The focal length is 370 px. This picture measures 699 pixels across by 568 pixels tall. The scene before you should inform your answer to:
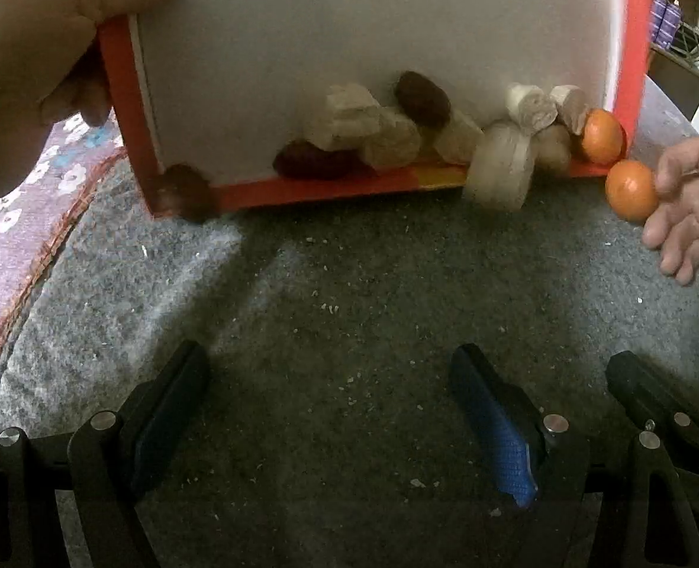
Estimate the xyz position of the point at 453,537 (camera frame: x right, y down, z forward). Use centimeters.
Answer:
(3.2, 7.7, 8.8)

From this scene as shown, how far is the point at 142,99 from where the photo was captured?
102 millimetres

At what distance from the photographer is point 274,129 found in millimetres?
129

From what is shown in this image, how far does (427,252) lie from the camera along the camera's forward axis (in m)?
0.146

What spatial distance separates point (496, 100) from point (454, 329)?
103 mm

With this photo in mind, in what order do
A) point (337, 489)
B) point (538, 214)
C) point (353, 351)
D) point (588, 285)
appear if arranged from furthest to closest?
point (538, 214) → point (588, 285) → point (353, 351) → point (337, 489)

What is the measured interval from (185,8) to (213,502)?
157mm

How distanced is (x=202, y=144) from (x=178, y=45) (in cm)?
4.1

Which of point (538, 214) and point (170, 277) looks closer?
point (170, 277)

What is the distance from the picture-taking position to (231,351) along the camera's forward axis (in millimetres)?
117

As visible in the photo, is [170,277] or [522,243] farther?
[522,243]

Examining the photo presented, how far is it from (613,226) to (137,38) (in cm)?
23.7

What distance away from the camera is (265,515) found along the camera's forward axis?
8.9 centimetres

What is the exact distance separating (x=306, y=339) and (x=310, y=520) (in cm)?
6.0

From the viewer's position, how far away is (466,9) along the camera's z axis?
0.351 feet

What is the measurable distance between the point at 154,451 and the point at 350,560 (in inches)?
2.46

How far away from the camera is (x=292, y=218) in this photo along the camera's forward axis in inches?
5.97

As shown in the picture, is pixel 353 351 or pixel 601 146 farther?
pixel 601 146

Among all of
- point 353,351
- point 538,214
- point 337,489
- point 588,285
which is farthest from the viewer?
point 538,214

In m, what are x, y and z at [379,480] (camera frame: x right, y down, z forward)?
(0.010, 0.059, 0.098)

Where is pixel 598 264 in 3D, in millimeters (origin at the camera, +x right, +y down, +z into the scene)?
(122, -7, 148)

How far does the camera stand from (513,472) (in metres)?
0.069

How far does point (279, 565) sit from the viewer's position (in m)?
0.081
